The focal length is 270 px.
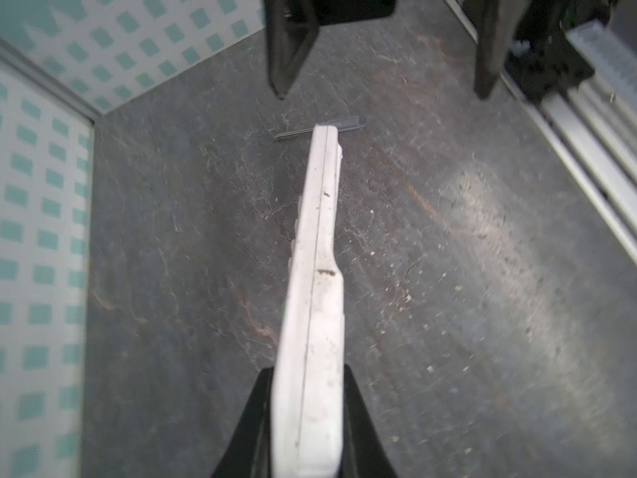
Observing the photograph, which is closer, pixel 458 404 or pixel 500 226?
pixel 458 404

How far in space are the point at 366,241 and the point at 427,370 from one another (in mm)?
150

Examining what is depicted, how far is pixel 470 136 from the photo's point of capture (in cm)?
35.7

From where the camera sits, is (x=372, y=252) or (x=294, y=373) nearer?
(x=294, y=373)

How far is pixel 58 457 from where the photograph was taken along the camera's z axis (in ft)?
1.220

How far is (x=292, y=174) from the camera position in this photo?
40.4 centimetres

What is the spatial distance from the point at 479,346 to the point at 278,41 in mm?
320

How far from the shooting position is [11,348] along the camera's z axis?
355 millimetres

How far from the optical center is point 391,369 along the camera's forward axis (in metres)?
0.307

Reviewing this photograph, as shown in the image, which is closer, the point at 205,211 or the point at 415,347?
the point at 415,347

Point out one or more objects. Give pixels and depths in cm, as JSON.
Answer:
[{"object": "screwdriver", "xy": [349, 121], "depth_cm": 39.3}]

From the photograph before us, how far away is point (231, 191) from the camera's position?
1.382 feet

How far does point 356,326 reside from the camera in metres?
0.327

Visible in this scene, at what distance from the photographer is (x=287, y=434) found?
0.203 ft

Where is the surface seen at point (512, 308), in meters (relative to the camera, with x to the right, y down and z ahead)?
(0.205, 0.068, 0.298)

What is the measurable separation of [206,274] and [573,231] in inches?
17.92

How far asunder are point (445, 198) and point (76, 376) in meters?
0.616

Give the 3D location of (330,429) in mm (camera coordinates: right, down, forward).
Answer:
(3, 41, 63)
